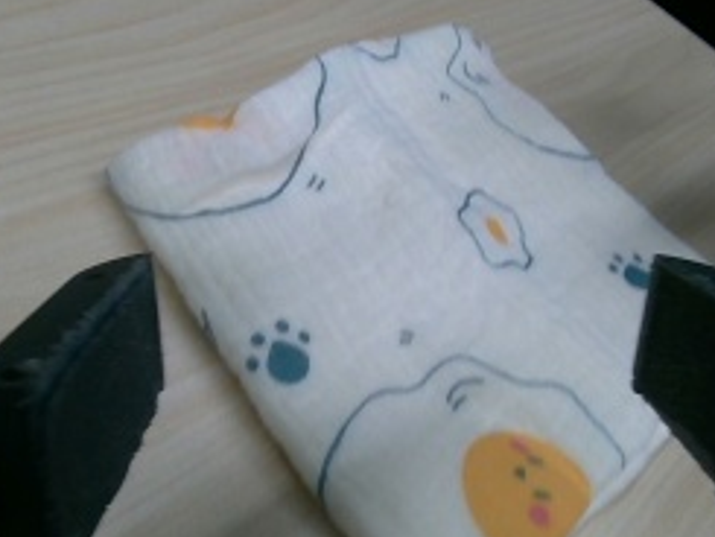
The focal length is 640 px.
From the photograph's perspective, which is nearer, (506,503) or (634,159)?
(506,503)

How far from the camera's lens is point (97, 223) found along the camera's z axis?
0.539ft

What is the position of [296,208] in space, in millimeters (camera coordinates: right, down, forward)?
(-17, -16, 170)

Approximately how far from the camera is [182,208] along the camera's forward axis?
15.8cm

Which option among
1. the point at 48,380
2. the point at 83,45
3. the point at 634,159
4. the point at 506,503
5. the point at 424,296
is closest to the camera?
the point at 48,380

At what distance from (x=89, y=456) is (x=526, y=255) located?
0.146 metres

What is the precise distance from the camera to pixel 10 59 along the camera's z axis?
188mm

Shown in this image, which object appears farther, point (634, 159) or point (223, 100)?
point (634, 159)

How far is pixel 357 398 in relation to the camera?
0.146m

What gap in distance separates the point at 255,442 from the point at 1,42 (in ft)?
0.484

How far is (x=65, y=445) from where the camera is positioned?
0.219ft

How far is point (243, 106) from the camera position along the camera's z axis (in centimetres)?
17.6

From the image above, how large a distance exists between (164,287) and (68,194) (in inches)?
1.50

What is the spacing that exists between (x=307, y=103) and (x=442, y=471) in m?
0.108

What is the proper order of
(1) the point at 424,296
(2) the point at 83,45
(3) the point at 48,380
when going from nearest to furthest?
(3) the point at 48,380, (1) the point at 424,296, (2) the point at 83,45

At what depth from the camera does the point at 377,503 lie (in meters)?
0.133

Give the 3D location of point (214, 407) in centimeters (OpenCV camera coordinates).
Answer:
(-3.3, 3.2, 14.6)

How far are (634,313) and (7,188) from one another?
0.179 m

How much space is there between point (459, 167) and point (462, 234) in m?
0.030

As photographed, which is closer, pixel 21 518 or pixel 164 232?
pixel 21 518

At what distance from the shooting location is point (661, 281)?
0.091 metres

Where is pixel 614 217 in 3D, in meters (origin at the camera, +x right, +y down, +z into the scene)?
(0.086, -0.017, 0.213)

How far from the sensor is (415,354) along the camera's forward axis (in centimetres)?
15.8
